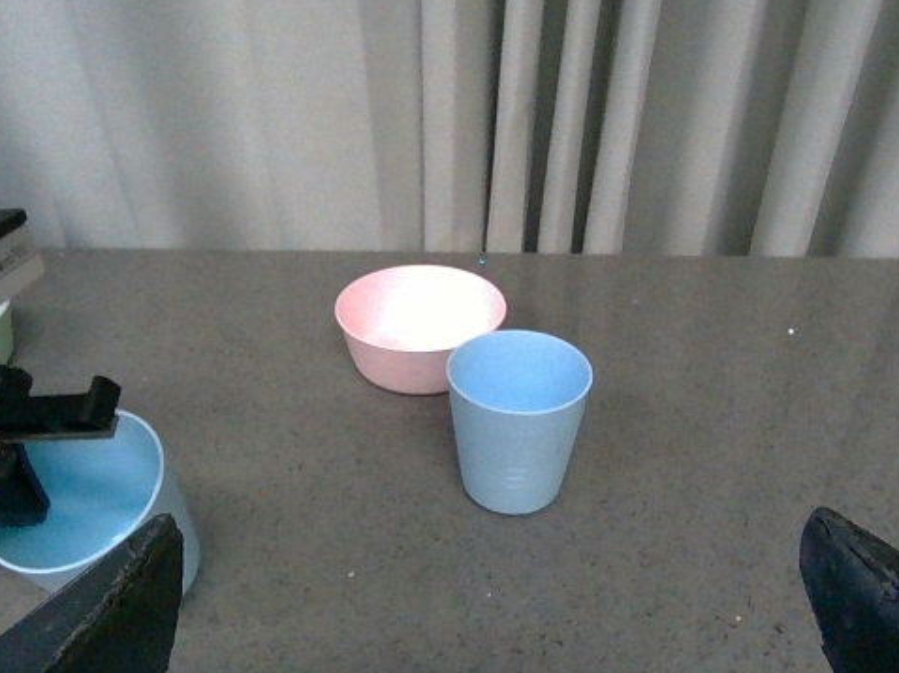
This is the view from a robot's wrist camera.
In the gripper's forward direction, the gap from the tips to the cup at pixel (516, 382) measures 0.30 m.
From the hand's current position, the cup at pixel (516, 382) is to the right.
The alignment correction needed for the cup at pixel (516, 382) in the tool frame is 0.04 m right and 0.16 m down.
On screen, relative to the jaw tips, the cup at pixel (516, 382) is higher.
